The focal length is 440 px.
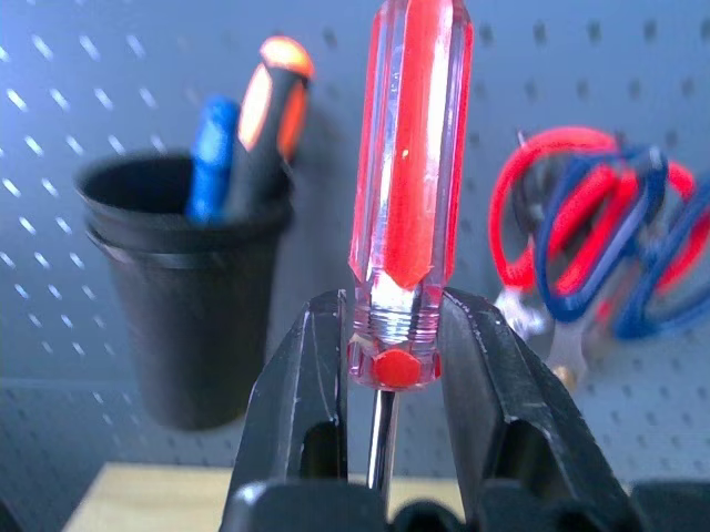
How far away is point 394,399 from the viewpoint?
0.105 m

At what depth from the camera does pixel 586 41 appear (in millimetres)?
195

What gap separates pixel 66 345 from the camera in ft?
1.054

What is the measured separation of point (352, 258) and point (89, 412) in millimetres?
349

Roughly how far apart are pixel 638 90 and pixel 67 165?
301mm

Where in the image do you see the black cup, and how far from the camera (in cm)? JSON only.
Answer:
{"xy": [182, 300], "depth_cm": 16.9}

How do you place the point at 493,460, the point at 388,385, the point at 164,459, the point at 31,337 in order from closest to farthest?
the point at 493,460
the point at 388,385
the point at 31,337
the point at 164,459

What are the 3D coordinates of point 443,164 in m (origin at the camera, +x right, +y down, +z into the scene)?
(0.021, -0.024, 0.102)

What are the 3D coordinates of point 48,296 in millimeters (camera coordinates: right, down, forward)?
(-211, 20, 299)

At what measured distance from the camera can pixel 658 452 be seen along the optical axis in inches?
12.33

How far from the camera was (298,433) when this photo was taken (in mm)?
61

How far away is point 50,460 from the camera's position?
0.392 meters

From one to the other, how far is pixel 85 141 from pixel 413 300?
230 mm

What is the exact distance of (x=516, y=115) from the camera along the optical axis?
0.209 metres

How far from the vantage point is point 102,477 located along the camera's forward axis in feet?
1.240

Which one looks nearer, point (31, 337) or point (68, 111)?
point (68, 111)

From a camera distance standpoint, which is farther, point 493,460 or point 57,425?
point 57,425

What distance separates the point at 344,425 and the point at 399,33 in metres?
0.085
